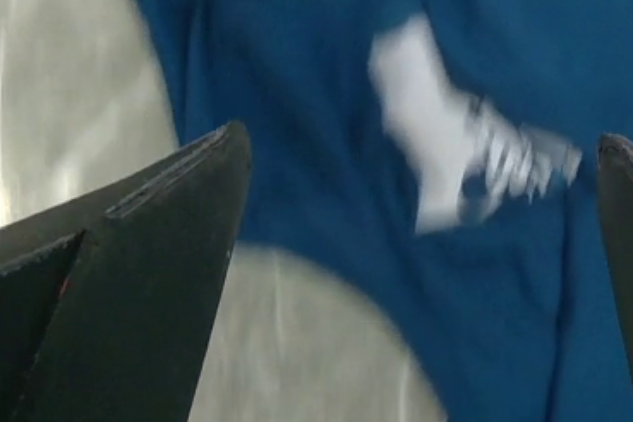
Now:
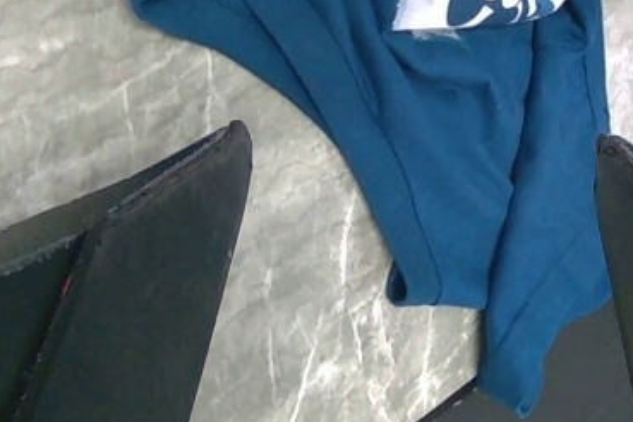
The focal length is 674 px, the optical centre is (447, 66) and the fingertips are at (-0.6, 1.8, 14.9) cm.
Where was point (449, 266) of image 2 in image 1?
[501, 414]
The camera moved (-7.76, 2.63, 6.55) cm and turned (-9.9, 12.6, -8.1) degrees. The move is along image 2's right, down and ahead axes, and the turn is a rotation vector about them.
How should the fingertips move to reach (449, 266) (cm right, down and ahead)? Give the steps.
Same point in image 1: (501, 414)
Lens distortion: small
With the camera's turn undone = (501, 414) rotated by (9.9, -12.6, 8.1) degrees = (314, 275)
Shift in x = 314 - 449 = -135 px
Pixels from centre = 314 - 447 = -133 px
Depth = (focal length * move right - pixels from centre * move ahead) / shift = (674 * (-7.76) - (-133) * 6.55) / (-135) = (-5230.24 - (-871.15)) / (-135) = -4359.09 / (-135) = 32.3 cm
Right of the camera = (x - centre x) * depth / focal length = (449 - 447) * 32.3 / 674 = 0.1 cm
Down from the camera = (y - centre y) * depth / focal length = (266 - 66) * 32.3 / 674 = 9.6 cm
From the fingertips = (right, down, depth) - fingertips = (0.1, 9.6, 32.3) - (-0.6, 1.8, 14.9) = (0.7, 7.8, 17.4) cm
Would the fingertips close on that exact spot? no
